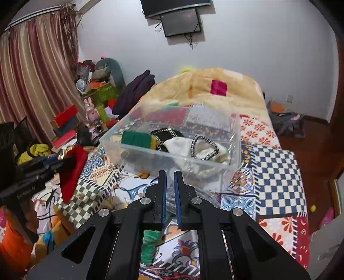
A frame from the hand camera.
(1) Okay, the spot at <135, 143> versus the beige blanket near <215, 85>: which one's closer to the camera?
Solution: The spot at <135, 143>.
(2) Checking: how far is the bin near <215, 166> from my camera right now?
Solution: 0.164 m.
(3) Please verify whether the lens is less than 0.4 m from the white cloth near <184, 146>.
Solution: Yes.
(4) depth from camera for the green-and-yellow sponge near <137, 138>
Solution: 0.230 m.
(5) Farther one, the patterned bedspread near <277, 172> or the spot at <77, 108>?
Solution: The spot at <77, 108>.
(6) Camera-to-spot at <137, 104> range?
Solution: 0.754 m.
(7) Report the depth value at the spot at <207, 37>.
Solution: 1.009 m.
